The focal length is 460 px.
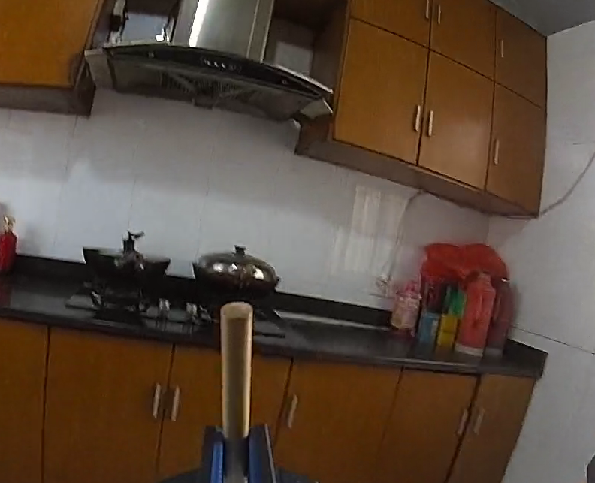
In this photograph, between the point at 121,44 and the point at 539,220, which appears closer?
the point at 121,44

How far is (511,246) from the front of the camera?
86.89 inches

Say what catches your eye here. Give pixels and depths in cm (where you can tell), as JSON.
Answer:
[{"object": "kitchen counter", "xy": [42, 295], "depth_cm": 137.4}, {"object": "wooden chopstick", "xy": [237, 378]}]

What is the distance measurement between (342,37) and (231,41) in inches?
17.03

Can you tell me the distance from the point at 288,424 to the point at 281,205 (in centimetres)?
95.5

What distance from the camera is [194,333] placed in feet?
4.459

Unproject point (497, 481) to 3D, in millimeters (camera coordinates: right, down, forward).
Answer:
(974, 1049, 1793)

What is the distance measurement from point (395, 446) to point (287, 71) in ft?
4.595

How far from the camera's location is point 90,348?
123.7 centimetres

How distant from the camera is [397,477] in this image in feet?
5.257

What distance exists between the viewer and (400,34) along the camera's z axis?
1777 millimetres

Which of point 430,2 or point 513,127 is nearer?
point 430,2

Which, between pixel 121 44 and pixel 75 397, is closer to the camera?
pixel 75 397

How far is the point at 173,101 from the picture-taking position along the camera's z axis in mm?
1867

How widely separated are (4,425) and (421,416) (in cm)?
147.7

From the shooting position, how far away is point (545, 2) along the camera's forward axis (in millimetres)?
2038

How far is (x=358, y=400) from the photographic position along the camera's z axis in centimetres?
152.6

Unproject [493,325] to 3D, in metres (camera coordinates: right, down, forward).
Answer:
(0.912, 0.349, 1.968)
